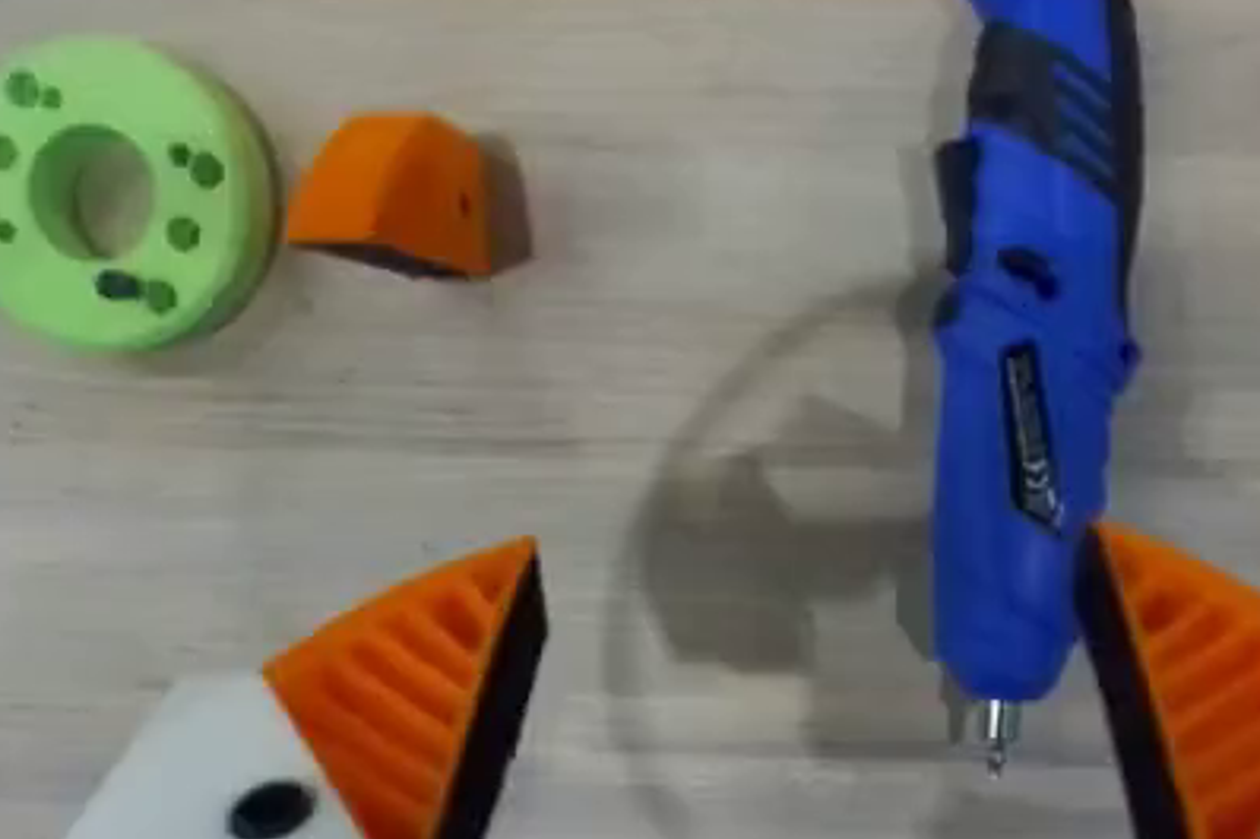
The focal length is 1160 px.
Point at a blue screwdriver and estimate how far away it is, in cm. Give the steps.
Location: (1039, 172)
Opposite edges: (943, 363), (1136, 364)
Size in pixels = sqrt((1136 - 943)^2 + (364 - 363)^2) = 193 px
Actual size: about 5.3 cm
Distance from the camera = focal length * actual size / size in pixels = 1160 * 5.3 / 193 = 31.9 cm
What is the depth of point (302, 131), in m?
0.348
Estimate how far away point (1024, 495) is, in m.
0.301
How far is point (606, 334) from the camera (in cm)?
34.8
